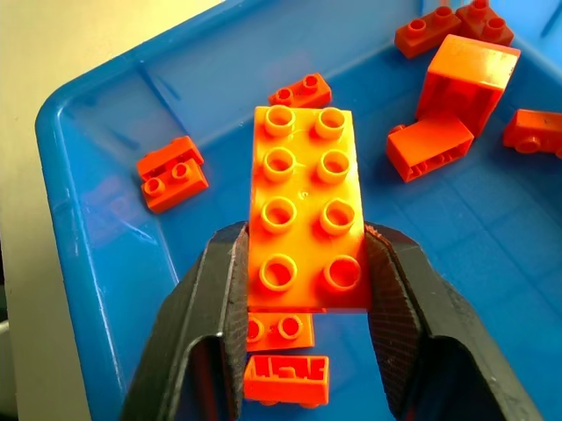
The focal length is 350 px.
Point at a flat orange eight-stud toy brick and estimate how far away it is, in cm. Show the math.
Location: (307, 206)
Endpoints: (250, 210), (362, 210)
Size in the image = 362 - 250 = 112 px
True size ≈ 3.0 cm
Distance = focal length × true size / size in the image = 350 × 3.0 / 112 = 9.4 cm
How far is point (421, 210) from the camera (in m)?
0.162
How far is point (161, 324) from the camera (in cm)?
6.1
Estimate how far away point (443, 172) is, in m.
0.166
